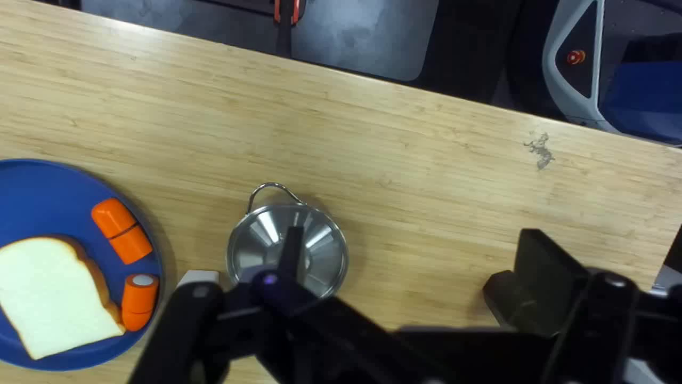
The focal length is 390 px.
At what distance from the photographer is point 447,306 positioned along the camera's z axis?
48.6cm

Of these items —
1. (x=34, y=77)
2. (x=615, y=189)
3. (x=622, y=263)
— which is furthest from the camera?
(x=622, y=263)

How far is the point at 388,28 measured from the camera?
3.848ft

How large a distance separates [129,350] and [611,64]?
3.673 feet

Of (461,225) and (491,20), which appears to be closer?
(461,225)

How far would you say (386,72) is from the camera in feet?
3.965

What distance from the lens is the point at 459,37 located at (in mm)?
1203

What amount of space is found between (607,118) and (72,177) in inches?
42.42

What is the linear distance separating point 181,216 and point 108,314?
13.5cm

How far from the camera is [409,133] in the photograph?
1.368ft

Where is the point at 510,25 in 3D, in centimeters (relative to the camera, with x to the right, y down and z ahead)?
(52.1, -51.7, 120.2)

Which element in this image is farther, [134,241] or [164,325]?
[134,241]

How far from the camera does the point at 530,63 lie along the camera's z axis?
110.6 cm

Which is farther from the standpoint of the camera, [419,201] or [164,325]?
[419,201]

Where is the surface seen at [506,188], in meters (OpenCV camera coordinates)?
(0.188, -0.007, 0.444)

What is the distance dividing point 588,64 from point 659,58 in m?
0.132

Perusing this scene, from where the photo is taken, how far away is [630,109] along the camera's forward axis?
0.887 meters

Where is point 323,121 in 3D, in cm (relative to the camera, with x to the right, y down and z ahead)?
(-1.8, -7.5, 40.6)

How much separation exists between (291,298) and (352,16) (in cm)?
118.3

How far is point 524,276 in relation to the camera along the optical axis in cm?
15.6

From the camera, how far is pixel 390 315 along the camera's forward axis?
1.586ft

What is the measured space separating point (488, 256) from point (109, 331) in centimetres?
44.2

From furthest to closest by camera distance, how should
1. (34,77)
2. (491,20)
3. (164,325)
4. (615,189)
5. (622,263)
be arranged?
(491,20) > (622,263) > (615,189) > (34,77) > (164,325)
